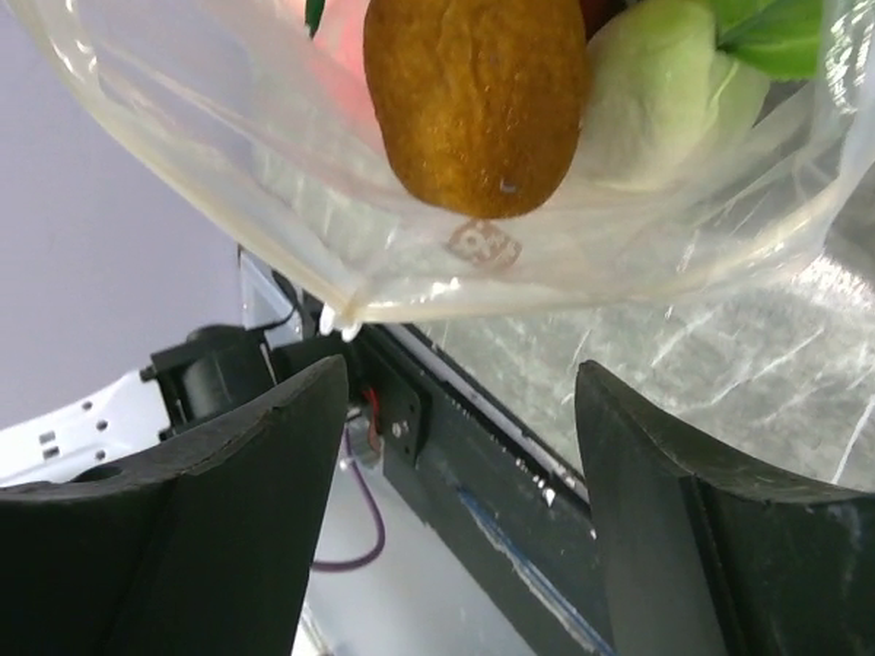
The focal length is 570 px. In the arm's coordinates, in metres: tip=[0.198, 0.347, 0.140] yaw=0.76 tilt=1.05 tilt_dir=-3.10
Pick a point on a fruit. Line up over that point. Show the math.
Fruit: at (481, 18)
Where the gripper would land: (725, 298)
Offset right in the image ≈ -0.019 m
Offset up in the image ≈ 0.090 m
Image right, in the arm's axes = (cos(yaw), sin(yaw)) = (cos(0.76), sin(0.76)) = (0.725, 0.689)
Image up, in the arm's axes = (-sin(yaw), cos(yaw)) = (-0.689, 0.725)
Move = offset right × image right + offset up × image up = -0.019 × (0.725, 0.689) + 0.090 × (-0.689, 0.725) = (-0.076, 0.052) m
New position = tip + move = (0.198, 0.347) + (-0.076, 0.052) = (0.122, 0.399) m
Distance to move = √((-0.076)² + 0.052²) = 0.092 m
Lined up before moving (within 0.02 m)? 0.092 ≥ 0.02, so no
